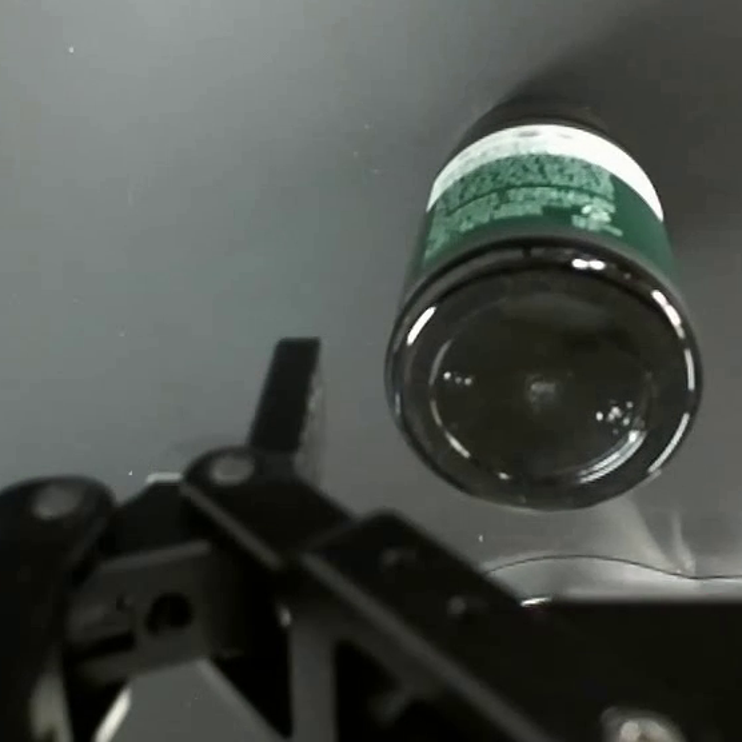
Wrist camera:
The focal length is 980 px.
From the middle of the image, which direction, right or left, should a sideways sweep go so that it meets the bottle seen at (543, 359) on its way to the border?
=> right
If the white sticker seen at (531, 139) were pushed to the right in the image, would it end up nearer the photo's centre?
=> no
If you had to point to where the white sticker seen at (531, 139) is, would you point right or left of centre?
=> right
